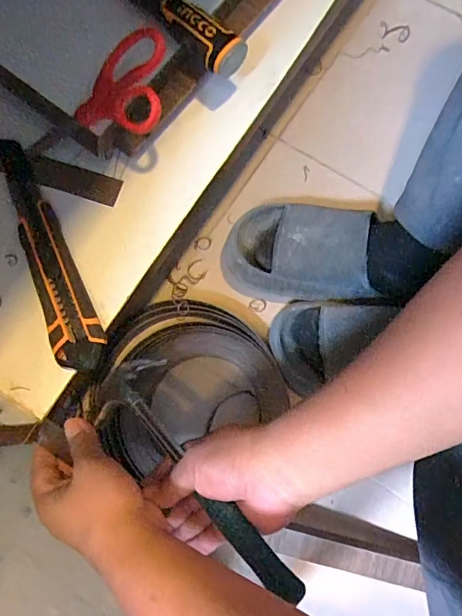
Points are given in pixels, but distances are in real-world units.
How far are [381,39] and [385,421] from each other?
0.566 m

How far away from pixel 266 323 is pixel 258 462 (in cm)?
24.7

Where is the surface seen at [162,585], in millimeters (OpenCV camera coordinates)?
(-41, 166, 274)

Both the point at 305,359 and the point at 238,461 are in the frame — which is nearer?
the point at 238,461

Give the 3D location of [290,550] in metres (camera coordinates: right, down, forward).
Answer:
(0.060, 0.243, 0.461)

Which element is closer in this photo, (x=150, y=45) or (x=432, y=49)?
(x=150, y=45)

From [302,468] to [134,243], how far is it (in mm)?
256

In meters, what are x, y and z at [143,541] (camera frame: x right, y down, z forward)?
(-0.057, 0.152, 0.300)

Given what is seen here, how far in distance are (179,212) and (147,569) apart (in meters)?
0.300

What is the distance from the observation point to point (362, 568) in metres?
0.462

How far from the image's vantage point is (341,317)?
479 mm

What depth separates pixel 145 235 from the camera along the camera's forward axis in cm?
44.1

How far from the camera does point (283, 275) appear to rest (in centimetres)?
50.4

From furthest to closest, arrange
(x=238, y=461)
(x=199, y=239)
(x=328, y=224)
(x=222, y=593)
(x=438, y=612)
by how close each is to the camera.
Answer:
(x=199, y=239)
(x=328, y=224)
(x=438, y=612)
(x=238, y=461)
(x=222, y=593)

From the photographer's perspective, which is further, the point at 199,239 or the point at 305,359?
the point at 199,239

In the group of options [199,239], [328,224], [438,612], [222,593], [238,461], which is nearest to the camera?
[222,593]

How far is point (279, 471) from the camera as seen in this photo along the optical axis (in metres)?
0.318

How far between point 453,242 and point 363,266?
0.086 m

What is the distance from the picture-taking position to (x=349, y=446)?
288 millimetres

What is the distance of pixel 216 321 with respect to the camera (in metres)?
0.530

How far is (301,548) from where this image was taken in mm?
462

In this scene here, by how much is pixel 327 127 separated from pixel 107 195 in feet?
1.053

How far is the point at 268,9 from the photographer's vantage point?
462 mm
